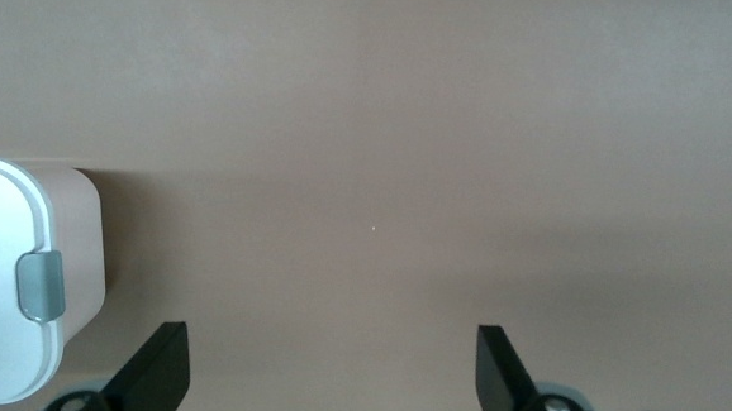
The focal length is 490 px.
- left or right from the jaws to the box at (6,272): left
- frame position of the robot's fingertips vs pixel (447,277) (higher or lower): lower
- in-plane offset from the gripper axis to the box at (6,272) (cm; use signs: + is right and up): (-32.0, -7.6)
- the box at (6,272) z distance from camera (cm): 44.5
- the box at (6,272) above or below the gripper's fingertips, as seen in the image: above
